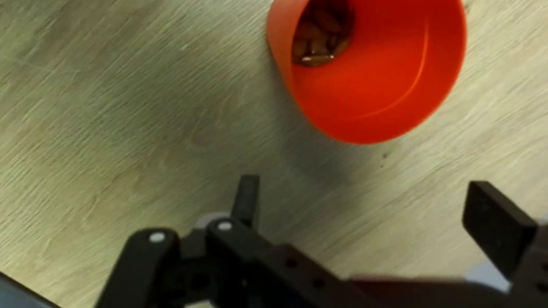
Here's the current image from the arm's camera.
Can you tell how far the cup located at (379, 90) is from the camera? 21.0 cm.
Camera distance of the surface at (185, 7)? 26.1 cm.
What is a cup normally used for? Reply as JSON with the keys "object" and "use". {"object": "cup", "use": "holding drinks or small items"}
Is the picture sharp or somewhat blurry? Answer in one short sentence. The picture is somewhat soft and blurry.
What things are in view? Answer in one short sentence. A red-orange cup with small brown pieces inside, a wood-grain surface and black gripper parts are in view.
